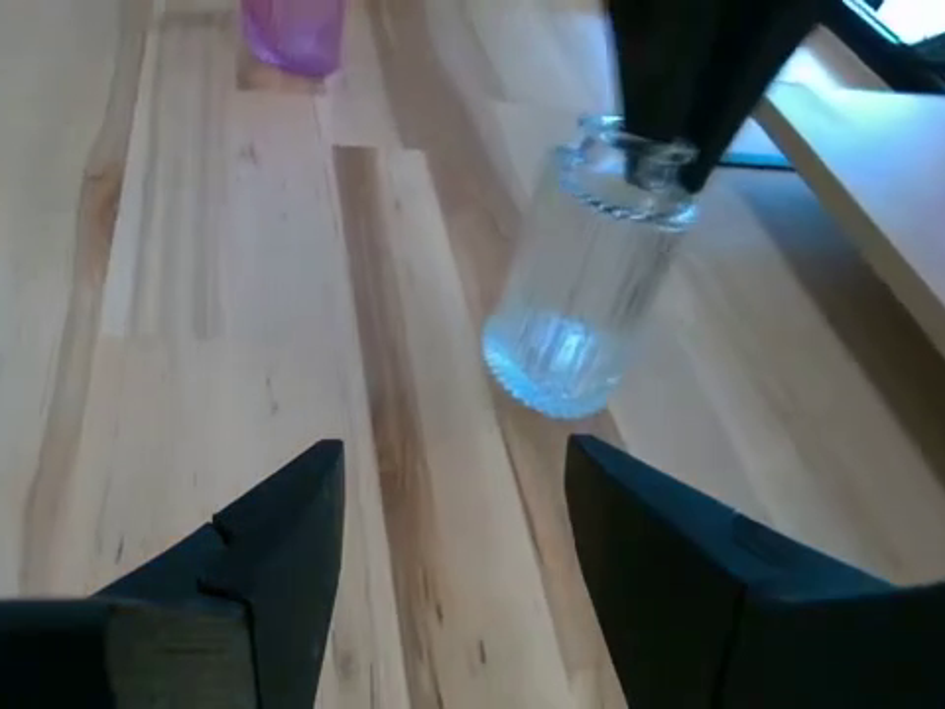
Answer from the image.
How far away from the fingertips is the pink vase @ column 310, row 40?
0.283 m.
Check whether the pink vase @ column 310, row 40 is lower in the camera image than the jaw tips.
No.
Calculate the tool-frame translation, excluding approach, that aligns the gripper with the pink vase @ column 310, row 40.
Left: 0.055 m, up: 0.092 m.
